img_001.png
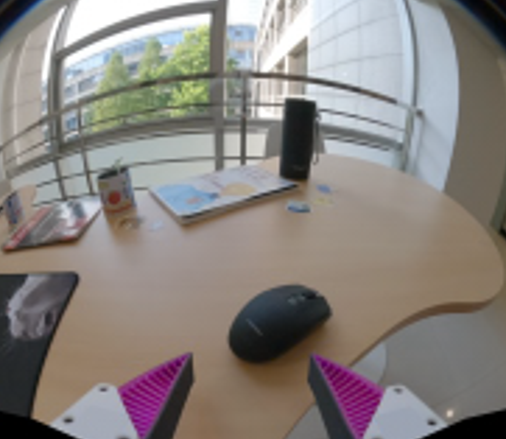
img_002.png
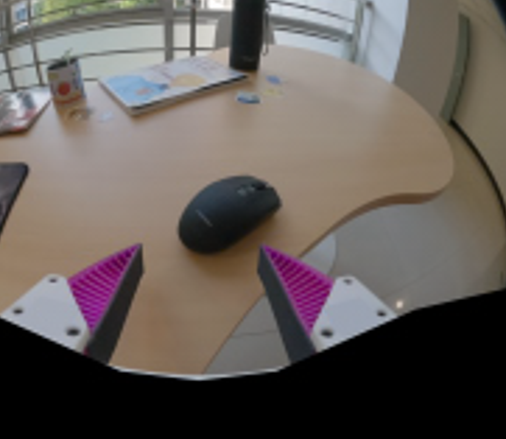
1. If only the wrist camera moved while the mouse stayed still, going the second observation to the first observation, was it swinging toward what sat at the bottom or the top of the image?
the top
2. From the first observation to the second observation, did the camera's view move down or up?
down
